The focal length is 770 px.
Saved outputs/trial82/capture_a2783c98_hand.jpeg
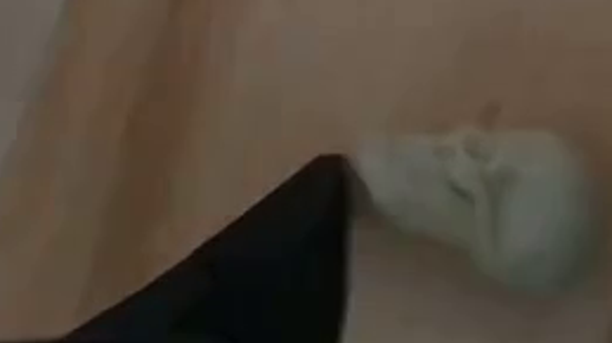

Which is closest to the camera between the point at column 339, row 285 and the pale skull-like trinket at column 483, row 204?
The point at column 339, row 285.

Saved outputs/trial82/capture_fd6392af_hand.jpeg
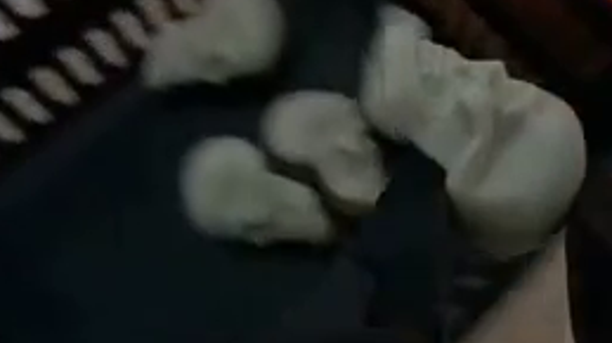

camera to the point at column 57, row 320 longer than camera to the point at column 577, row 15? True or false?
True.

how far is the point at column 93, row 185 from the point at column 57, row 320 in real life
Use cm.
3.0 cm.

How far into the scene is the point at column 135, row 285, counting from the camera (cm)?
18.6 cm.

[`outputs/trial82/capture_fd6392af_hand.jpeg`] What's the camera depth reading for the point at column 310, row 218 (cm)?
17.3 cm.

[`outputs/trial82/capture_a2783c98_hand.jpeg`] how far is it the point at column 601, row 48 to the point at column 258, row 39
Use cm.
5.0 cm.

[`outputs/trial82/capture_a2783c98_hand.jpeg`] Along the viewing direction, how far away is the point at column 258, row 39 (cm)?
11.3 cm.

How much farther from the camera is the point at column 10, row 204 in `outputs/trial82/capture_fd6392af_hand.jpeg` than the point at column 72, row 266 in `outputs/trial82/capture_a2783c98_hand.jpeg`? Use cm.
6.9 cm.

